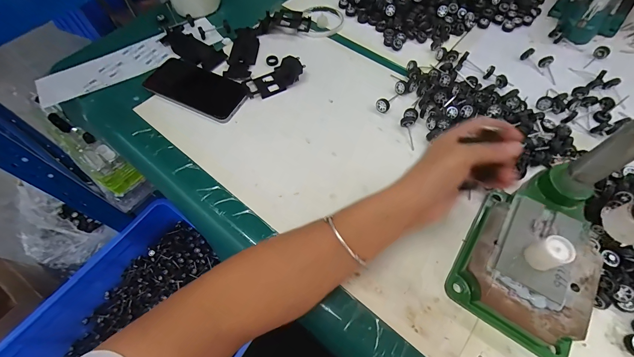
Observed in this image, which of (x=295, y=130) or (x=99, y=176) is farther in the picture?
(x=99, y=176)

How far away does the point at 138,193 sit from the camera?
80.9cm

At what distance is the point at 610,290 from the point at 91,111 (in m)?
0.72

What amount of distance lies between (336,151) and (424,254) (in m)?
0.17

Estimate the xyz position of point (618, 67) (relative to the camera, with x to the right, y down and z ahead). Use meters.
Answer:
(0.471, -0.174, 0.458)

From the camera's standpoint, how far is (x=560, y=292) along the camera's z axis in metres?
0.27

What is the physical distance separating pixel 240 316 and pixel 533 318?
267mm

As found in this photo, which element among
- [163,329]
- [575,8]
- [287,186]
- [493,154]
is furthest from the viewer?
[575,8]

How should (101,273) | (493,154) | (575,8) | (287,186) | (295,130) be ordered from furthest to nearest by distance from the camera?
(101,273) → (575,8) → (295,130) → (287,186) → (493,154)

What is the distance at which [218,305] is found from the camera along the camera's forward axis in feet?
0.83

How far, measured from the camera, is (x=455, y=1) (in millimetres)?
536

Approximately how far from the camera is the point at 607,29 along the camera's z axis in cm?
50.2

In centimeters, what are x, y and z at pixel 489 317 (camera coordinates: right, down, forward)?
(16.9, 13.6, 28.6)

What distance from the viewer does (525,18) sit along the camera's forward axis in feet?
1.72

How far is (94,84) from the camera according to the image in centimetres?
46.0

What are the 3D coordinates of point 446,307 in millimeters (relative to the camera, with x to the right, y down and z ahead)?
(134, 134, 304)

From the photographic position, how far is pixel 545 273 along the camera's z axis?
0.28 m

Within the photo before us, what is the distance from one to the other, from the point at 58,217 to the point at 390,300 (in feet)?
3.59

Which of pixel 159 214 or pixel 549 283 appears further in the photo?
pixel 159 214

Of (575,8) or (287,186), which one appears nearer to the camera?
(287,186)

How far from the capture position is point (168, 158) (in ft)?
1.30

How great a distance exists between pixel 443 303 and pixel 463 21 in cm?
48.2

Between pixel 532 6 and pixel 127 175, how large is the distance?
3.133ft
